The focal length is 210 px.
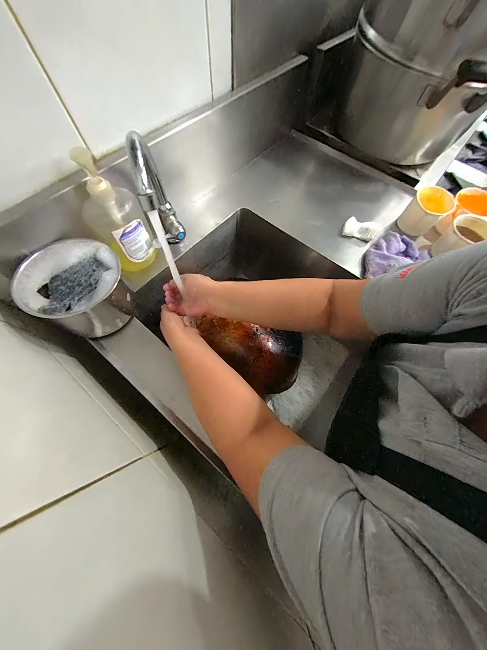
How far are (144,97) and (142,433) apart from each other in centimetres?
60.0

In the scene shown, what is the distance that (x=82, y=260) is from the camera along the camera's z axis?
361 millimetres

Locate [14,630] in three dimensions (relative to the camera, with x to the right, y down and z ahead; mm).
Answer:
(-98, 131, 92)

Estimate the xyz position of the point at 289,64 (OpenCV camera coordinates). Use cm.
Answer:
(11.4, -64.4, 52.7)

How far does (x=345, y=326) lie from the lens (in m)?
0.34

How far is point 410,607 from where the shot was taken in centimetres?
10.6

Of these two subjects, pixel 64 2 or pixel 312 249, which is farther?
pixel 312 249

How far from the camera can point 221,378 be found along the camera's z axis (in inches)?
13.32

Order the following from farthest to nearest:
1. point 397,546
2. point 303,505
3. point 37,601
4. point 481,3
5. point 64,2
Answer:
point 481,3 → point 64,2 → point 303,505 → point 397,546 → point 37,601

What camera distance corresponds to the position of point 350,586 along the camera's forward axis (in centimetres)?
12.6

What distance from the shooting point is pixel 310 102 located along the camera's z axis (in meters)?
0.61

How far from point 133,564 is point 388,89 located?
90.4 cm

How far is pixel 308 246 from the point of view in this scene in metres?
0.53

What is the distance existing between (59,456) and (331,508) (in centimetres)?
24.1

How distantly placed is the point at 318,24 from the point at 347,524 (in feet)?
3.57

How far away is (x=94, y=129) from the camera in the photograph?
0.36 meters

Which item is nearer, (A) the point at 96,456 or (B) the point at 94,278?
(A) the point at 96,456

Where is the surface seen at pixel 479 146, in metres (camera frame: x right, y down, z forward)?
(0.947, -0.716, 0.855)

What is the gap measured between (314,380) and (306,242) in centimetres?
41.9

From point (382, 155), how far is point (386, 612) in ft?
2.93

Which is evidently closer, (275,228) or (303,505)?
(303,505)

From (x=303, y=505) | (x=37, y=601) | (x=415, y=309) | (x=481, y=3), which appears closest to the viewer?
(x=37, y=601)

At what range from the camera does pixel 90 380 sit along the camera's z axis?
393 mm
